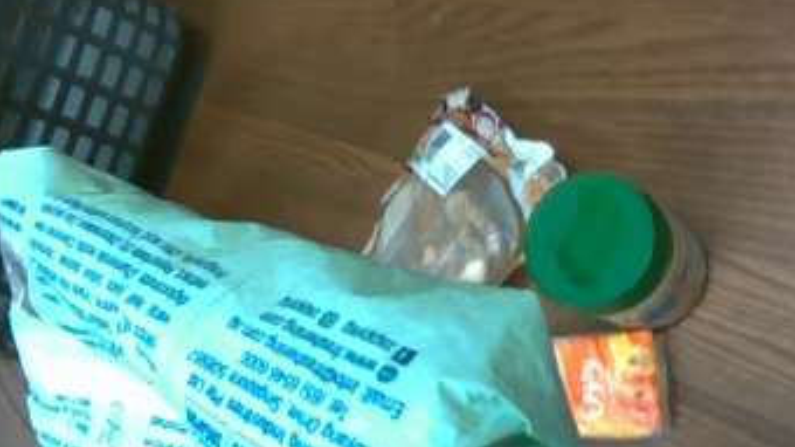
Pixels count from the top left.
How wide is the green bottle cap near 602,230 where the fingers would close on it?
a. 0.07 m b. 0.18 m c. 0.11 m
a
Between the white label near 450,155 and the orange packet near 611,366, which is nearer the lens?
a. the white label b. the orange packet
b
